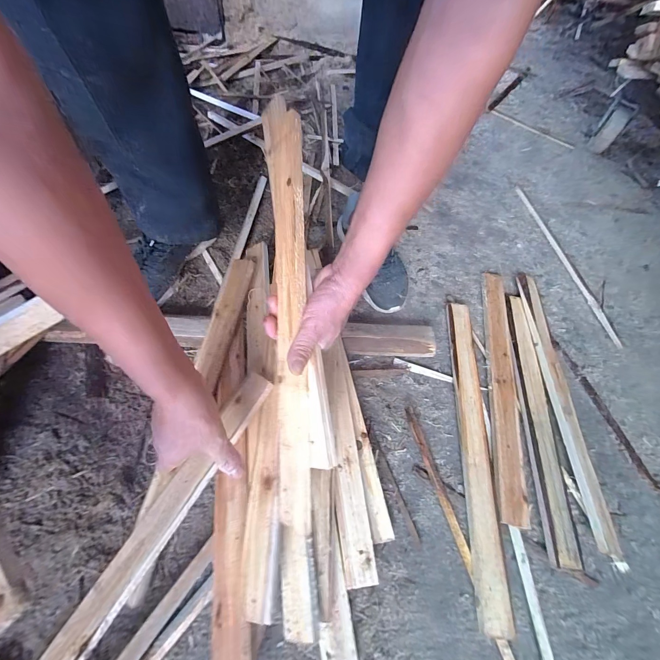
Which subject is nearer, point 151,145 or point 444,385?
point 151,145

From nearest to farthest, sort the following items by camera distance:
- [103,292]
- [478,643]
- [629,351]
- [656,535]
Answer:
[103,292] → [478,643] → [656,535] → [629,351]

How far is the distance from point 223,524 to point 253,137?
0.873 meters

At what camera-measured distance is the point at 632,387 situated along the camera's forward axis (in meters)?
0.578

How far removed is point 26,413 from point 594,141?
1540mm

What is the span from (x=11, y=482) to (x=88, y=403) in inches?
4.97

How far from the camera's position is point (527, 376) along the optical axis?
21.77 inches

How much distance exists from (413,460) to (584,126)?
119.9 centimetres

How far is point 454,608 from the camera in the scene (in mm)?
391

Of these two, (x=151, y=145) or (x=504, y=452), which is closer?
(x=151, y=145)

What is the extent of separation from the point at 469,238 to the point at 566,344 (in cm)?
31.3

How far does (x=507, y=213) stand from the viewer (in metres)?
0.785

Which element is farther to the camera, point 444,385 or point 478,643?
point 444,385

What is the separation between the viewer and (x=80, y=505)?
410 mm

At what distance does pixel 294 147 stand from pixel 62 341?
50.6 cm

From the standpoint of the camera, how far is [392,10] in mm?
342

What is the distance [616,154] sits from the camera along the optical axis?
0.900 metres

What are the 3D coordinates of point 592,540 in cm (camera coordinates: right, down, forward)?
(37.8, 30.3, 42.9)

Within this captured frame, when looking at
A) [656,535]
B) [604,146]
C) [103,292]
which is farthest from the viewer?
[604,146]

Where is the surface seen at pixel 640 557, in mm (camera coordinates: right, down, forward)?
(453, 333, 435)

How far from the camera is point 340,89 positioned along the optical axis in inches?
40.28

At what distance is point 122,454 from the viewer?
45.0cm

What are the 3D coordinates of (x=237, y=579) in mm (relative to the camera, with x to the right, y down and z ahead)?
(-110, 296, 355)
